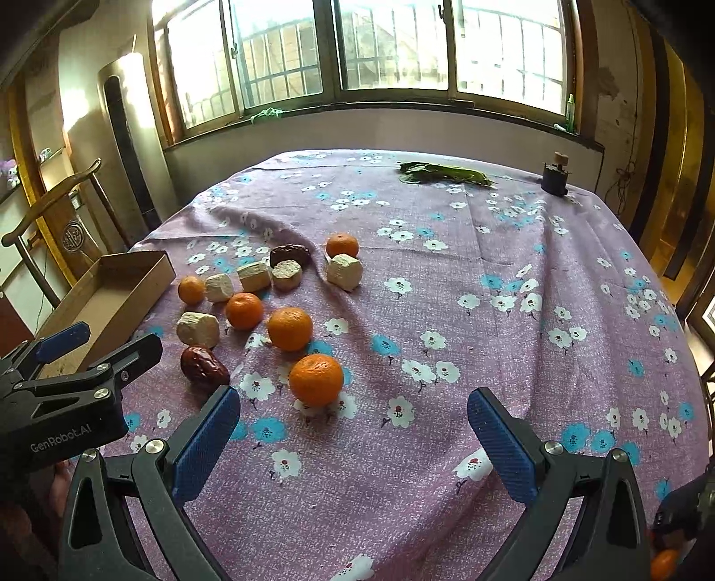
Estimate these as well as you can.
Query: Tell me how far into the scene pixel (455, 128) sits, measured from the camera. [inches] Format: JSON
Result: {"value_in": 38.4}
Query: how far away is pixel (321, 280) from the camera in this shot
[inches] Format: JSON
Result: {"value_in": 10.4}
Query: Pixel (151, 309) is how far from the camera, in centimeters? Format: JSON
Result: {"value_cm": 27.1}
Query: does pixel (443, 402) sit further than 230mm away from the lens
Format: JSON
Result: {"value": false}
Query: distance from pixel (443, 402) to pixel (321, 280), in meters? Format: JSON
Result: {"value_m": 0.160}
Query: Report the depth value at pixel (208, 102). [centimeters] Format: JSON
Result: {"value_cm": 137.8}
